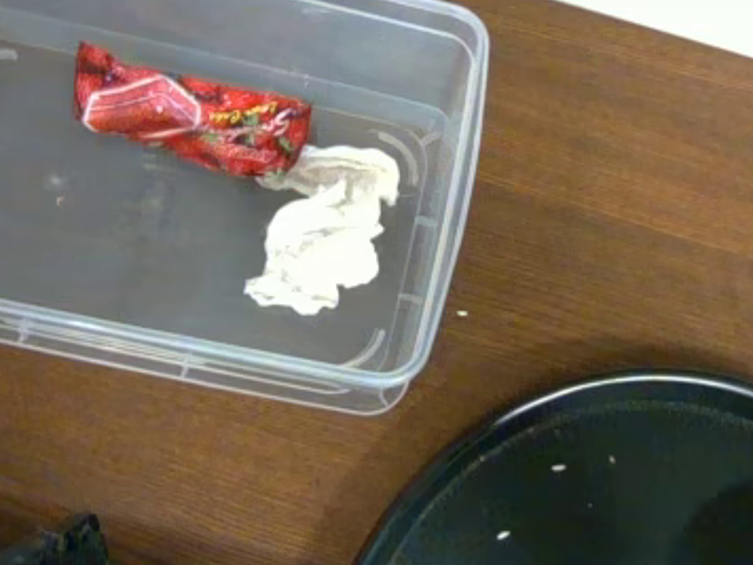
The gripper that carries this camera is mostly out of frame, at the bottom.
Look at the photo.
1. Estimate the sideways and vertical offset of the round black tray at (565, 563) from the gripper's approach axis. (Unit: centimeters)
Move 6.1 centimeters to the right and 20.7 centimeters down.
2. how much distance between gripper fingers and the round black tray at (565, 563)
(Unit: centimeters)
Distance is 28.8 centimeters.
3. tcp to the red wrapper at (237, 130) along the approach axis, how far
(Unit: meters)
0.313 meters more.
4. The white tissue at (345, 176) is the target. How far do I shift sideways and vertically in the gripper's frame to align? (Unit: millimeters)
The sideways and vertical offset from the gripper's axis to the white tissue at (345, 176) is 56 millimeters to the left and 30 millimeters down.
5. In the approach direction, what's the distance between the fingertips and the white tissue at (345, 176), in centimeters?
Looks like 29.4 centimeters.
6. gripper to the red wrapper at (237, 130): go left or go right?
Left, as far as I can tell.
